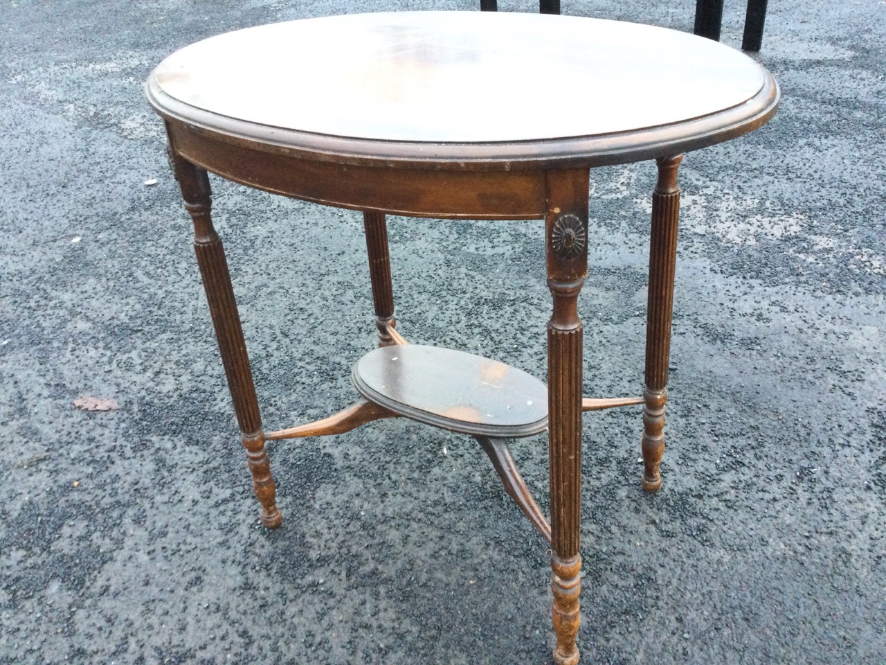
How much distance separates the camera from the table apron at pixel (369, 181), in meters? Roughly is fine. About 1.18 m
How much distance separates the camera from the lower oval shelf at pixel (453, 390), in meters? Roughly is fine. About 1.64 m
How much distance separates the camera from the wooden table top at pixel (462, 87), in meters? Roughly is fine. About 1.28 m
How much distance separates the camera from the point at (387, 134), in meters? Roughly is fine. About 1.16 m
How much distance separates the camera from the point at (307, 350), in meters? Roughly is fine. About 2.06 m
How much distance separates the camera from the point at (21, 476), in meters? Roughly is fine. About 1.76 m
